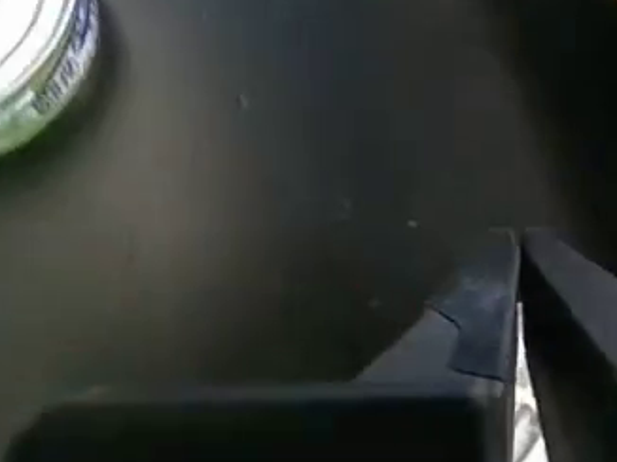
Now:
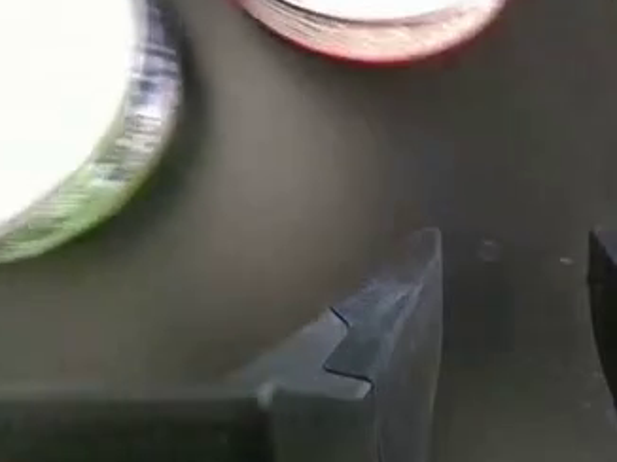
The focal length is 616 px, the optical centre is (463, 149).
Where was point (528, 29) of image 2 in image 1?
[397, 37]
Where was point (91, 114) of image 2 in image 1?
[21, 55]
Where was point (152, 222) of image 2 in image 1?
[54, 163]
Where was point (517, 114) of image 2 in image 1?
[383, 104]
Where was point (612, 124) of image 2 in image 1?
[458, 119]
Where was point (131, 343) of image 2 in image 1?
[24, 266]
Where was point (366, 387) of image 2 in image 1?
on the gripper
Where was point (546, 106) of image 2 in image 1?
[406, 100]
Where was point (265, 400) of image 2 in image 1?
on the gripper
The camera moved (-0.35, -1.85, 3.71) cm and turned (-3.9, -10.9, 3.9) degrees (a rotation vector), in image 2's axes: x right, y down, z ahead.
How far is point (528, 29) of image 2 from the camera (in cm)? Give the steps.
In image 1: (397, 37)
Lens distortion: small
With the camera's turn undone = (397, 37) rotated by (3.9, 10.9, -3.9) degrees = (505, -6)
Disparity in y = -6 − 29 = -35 px
Pixels from centre = -6 − 149 = -155 px
Depth = (focal length × move down − pixels from centre × move ahead) / disparity = (616 × (-1.85) − (-155) × 3.71) / (-35) = (-1139.6 − (-575.05)) / (-35) = -564.55 / (-35) = 16.1 cm
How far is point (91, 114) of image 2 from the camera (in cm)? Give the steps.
In image 1: (21, 55)
Lens distortion: too large to triangulate
Depth ≈ 11.5 cm
